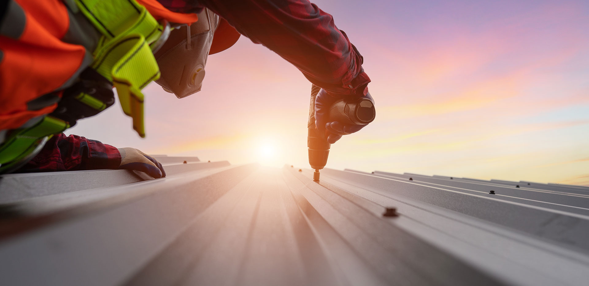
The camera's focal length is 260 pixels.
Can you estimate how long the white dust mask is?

about 14.0 cm

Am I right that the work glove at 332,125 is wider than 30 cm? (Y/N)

N

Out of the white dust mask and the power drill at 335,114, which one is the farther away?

the power drill

